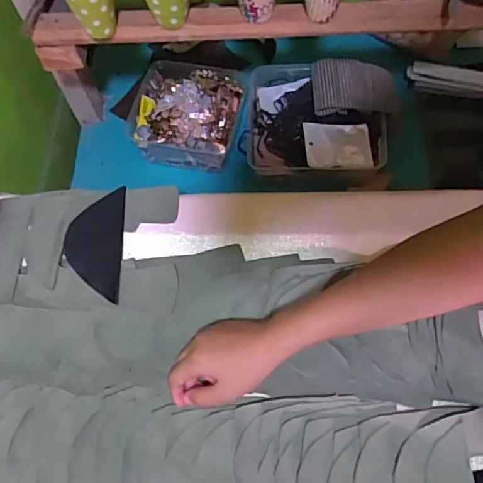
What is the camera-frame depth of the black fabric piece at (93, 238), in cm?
56.7
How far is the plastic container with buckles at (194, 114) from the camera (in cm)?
77.2
